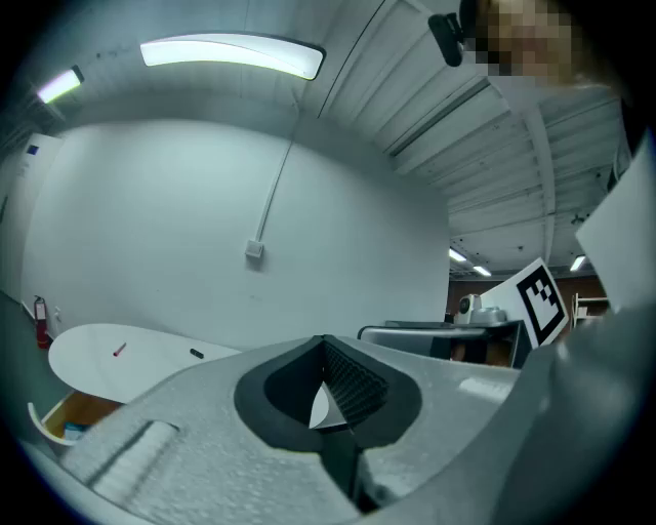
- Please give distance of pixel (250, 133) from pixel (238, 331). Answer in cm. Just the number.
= 132.7
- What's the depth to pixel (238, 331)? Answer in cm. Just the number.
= 76.4
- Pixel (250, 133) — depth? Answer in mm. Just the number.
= 860
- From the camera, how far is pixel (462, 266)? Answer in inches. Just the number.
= 161.2
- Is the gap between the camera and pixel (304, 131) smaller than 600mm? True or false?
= false
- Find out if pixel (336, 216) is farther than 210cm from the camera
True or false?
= false
